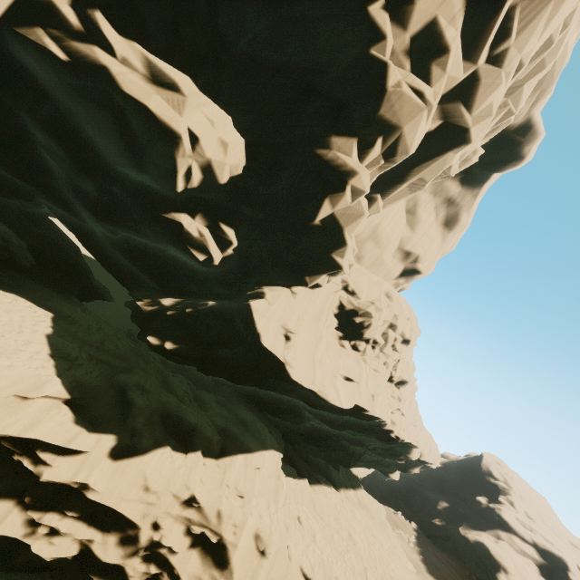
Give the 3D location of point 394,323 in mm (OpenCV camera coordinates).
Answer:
(6694, 2116, 18547)

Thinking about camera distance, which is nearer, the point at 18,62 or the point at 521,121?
the point at 18,62

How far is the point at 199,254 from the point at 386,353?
12.6 m

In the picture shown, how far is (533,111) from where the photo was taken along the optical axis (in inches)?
859

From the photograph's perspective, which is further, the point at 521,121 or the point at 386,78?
the point at 521,121

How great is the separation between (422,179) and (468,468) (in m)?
69.5

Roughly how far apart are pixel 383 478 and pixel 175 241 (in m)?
73.4

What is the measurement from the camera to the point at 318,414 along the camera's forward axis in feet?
62.3

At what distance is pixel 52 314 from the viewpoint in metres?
13.5

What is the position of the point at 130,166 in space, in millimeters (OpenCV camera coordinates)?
(-6054, -4709, 11039)

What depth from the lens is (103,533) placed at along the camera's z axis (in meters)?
9.82

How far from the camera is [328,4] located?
11.1m

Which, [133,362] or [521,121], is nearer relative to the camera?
[133,362]

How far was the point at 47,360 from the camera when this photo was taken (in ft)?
35.4

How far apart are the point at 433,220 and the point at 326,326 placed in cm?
1813

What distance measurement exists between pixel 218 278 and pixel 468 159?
21.2 metres

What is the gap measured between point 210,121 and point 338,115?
5.42 metres

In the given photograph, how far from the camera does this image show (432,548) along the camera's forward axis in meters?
46.0

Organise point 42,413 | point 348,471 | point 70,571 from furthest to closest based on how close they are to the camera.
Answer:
point 348,471 > point 70,571 > point 42,413

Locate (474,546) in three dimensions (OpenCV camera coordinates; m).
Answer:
(27.54, 38.37, 43.31)

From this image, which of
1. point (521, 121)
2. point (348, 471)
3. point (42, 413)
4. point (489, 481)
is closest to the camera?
point (42, 413)

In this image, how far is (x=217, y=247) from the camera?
43.5 ft

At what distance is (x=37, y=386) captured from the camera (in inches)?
372
